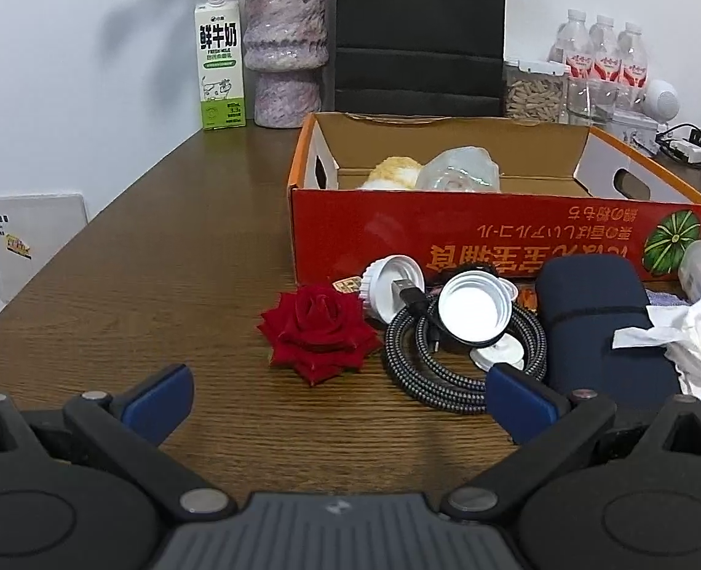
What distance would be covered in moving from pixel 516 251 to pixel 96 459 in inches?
10.78

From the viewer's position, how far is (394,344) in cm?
24.4

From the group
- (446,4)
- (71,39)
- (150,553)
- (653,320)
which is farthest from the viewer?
(71,39)

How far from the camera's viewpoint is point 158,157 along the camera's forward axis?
32.52 inches

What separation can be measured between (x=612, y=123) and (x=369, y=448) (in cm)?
67.4

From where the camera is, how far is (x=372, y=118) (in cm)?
45.8

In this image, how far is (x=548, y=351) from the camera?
233 mm

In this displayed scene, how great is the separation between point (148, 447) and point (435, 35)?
668 millimetres

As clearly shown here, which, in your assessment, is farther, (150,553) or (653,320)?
(653,320)

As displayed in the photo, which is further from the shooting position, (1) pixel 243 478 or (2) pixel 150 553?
(1) pixel 243 478

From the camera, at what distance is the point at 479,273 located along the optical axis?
25.8 centimetres

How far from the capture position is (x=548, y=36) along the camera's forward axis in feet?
2.183

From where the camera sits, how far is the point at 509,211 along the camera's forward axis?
0.273 meters

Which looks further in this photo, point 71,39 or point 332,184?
point 71,39

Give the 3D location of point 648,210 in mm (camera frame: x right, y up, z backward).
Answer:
(212, 49, -274)

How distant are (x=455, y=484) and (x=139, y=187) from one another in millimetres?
456

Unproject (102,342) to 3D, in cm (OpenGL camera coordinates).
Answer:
(-15.6, -3.8, -25.8)

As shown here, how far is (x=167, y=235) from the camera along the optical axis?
0.378 metres

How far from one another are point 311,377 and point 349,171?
311 mm

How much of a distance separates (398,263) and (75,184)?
2.913 feet

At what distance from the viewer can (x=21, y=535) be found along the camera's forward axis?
0.141ft

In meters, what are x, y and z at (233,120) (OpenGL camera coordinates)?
(-0.189, 0.265, -0.692)

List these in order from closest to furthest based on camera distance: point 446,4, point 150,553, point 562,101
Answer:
point 150,553 → point 446,4 → point 562,101
